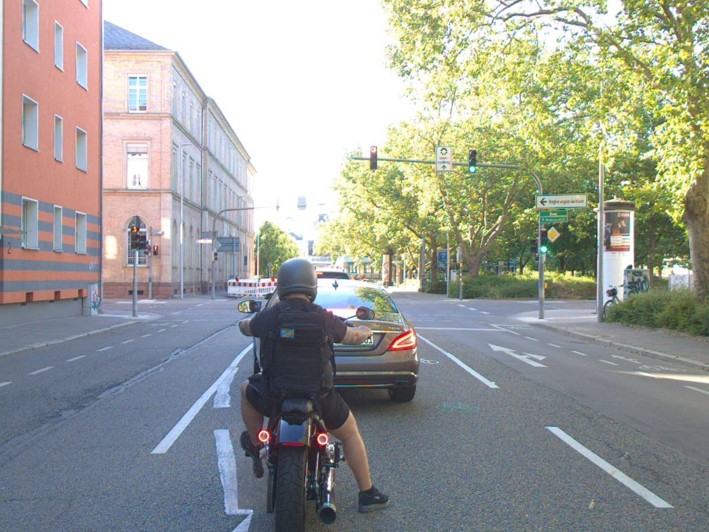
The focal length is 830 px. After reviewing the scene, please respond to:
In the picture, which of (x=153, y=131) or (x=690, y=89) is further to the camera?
(x=153, y=131)

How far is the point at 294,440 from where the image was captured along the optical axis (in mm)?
4518

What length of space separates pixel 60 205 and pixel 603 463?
74.5 ft

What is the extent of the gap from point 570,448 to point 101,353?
11.4 m

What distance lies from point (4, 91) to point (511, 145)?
39.7 metres

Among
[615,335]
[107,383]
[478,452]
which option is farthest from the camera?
[615,335]

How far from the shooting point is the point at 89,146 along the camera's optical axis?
2947cm

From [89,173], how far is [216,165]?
36.4 metres

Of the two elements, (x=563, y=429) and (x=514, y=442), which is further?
(x=563, y=429)

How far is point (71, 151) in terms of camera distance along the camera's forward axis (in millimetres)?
27447

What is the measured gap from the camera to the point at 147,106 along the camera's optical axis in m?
48.1

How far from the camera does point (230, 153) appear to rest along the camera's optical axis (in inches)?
3002

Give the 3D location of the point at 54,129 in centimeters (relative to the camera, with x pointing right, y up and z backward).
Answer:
(-930, 403, -2572)

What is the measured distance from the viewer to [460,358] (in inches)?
610

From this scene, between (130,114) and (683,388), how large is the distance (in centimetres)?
4150

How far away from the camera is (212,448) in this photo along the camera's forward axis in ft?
24.2

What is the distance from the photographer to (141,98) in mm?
54711

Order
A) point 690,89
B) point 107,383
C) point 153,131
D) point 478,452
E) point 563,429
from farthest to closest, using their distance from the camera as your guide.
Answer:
point 153,131
point 690,89
point 107,383
point 563,429
point 478,452

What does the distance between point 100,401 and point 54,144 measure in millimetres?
17431

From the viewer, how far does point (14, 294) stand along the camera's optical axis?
22396 mm

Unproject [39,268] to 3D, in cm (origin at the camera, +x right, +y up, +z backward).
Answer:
(-924, -7, -2431)

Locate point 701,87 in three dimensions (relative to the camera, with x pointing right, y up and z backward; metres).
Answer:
(8.70, 4.27, -21.10)

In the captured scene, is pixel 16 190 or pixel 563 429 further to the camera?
pixel 16 190
